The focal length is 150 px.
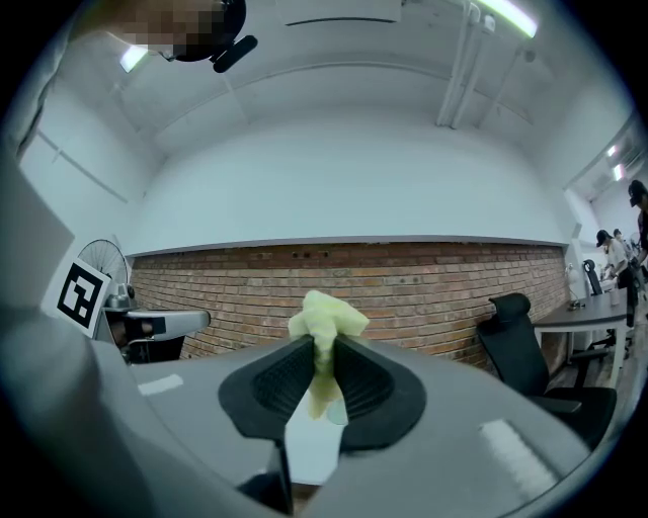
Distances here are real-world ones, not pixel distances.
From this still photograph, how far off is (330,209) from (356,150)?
61.2cm

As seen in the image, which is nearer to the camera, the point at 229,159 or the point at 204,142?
the point at 229,159

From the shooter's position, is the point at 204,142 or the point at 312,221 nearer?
the point at 312,221

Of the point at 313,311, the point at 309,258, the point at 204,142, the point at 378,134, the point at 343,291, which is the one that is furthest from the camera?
the point at 204,142

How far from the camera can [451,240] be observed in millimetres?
818

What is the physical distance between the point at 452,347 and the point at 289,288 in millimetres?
1070

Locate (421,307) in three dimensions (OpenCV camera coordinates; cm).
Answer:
(57.2, 28.5, 78.7)

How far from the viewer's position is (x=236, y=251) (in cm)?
101.5

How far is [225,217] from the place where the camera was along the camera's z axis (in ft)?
3.079

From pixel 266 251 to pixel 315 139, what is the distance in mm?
1019

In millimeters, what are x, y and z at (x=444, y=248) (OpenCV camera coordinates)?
(817, -68, 878)

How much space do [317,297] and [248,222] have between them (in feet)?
3.142

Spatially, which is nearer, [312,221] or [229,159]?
[312,221]

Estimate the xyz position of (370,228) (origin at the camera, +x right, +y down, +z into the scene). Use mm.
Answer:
(255, -168, 819)

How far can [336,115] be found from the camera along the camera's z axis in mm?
1232

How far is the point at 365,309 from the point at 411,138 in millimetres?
1502

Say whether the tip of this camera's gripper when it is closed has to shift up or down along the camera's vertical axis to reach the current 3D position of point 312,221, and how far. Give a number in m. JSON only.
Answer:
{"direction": "up", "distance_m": 0.268}

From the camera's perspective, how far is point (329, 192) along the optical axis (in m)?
0.913

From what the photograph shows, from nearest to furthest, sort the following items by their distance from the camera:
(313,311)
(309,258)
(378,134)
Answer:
1. (313,311)
2. (309,258)
3. (378,134)

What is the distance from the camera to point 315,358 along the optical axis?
95 millimetres

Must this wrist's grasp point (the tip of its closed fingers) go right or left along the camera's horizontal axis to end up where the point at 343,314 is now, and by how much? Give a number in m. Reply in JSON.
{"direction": "right", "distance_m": 0.021}

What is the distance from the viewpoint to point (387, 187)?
35.29 inches

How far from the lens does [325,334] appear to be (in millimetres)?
96

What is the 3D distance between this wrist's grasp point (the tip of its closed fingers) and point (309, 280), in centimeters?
80.3

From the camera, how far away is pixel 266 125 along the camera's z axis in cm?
125.0

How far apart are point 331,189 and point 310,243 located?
14.55 inches

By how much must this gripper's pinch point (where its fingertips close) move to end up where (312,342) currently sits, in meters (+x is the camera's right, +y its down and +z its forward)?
(-0.001, 0.004, -0.011)
